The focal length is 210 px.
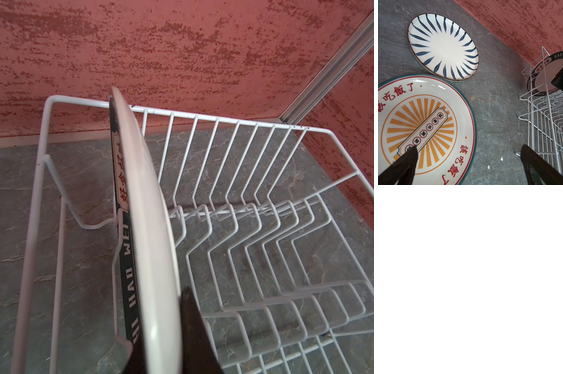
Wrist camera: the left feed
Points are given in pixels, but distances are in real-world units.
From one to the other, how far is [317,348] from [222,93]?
0.36m

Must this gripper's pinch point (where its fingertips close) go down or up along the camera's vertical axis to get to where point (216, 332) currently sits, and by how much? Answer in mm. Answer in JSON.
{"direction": "down", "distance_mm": 90}

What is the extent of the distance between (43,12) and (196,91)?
0.727 feet

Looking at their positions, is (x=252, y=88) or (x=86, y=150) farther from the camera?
(x=252, y=88)

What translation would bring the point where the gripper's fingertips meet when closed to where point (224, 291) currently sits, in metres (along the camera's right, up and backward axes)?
(0.051, -0.062, -0.151)

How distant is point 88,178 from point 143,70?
0.15 m

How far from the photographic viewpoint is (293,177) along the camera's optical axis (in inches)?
16.26

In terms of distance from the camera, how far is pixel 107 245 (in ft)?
0.73

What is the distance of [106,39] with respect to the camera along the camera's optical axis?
8.43 inches

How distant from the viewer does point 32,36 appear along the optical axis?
18.1cm

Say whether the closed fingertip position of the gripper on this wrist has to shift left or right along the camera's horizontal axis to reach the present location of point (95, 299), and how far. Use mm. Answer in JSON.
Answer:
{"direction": "left", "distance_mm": 76}

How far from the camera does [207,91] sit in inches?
13.97

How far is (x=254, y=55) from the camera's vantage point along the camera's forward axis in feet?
1.12

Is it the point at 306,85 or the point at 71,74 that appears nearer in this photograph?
the point at 71,74

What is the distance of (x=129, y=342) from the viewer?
189mm

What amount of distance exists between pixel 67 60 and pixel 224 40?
8.05 inches

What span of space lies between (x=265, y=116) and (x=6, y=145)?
1.692 feet

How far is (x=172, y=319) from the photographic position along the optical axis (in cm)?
6.3

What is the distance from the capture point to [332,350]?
0.869 feet

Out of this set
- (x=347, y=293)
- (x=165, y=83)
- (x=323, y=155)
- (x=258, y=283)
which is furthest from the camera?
(x=323, y=155)

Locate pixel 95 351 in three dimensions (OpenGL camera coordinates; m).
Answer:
(-0.078, -0.131, -0.176)

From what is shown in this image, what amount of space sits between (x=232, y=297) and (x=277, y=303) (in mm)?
60

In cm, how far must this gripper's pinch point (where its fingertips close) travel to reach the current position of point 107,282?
13.6

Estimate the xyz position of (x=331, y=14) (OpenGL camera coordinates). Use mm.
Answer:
(228, 257, -352)

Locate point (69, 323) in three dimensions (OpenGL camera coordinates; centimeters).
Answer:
(-10.3, -11.1, -17.7)

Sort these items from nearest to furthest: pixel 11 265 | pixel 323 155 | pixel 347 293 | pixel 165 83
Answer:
pixel 11 265
pixel 165 83
pixel 347 293
pixel 323 155

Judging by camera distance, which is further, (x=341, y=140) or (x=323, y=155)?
(x=323, y=155)
